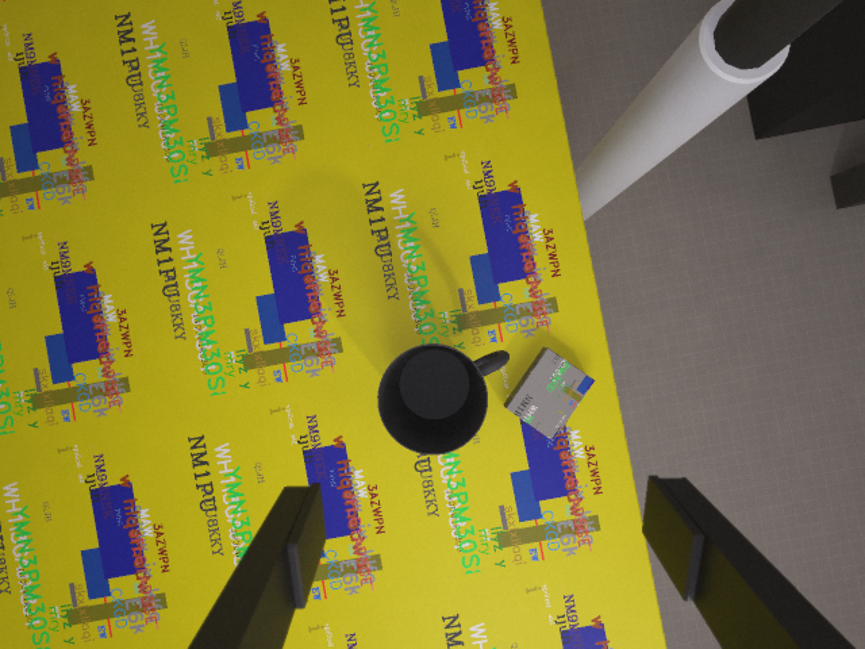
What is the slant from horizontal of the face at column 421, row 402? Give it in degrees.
0
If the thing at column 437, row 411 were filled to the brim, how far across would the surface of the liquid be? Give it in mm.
85
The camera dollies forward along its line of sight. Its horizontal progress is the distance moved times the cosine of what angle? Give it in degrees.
89
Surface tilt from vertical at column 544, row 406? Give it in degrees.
90
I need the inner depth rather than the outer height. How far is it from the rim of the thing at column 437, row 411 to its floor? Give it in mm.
105
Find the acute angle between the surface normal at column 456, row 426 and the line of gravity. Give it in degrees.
85
